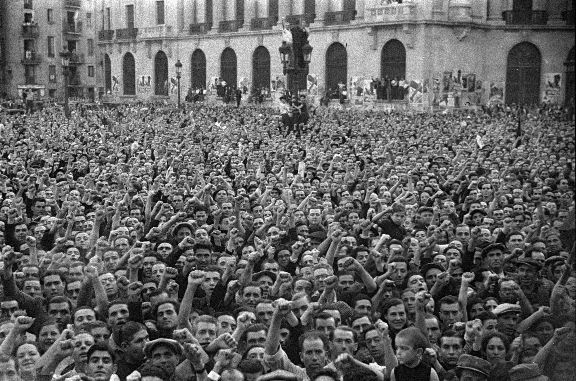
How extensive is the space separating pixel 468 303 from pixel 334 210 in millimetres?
4832

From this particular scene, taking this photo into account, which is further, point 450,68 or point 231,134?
point 450,68

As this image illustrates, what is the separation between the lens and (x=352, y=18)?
49.4 metres

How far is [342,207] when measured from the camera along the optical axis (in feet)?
39.7

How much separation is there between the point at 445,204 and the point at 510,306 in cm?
517

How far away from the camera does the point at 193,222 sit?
10.9m

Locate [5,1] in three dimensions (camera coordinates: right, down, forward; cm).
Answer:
(-2473, -1659, 6575)

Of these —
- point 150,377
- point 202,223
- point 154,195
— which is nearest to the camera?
point 150,377

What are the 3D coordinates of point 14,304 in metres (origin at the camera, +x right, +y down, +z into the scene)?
(-2.62, 1.09, 7.20)

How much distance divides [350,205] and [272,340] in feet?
20.4

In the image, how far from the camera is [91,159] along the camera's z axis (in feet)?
63.1

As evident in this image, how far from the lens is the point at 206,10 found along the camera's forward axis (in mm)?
59031

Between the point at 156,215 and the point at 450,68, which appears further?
the point at 450,68

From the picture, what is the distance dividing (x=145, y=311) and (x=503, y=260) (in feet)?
14.3

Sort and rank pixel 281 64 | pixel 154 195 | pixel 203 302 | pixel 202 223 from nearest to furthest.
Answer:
pixel 203 302, pixel 202 223, pixel 154 195, pixel 281 64

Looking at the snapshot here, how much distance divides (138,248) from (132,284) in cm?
120

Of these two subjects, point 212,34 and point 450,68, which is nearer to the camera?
point 450,68

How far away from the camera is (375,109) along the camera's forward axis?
45250 millimetres

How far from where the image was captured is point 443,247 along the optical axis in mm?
9680

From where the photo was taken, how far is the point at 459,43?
45.7 m

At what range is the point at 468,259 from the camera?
9.41 meters

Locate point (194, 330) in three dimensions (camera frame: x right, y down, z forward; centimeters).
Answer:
(-85, 127, 684)

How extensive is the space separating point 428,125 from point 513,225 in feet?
59.0
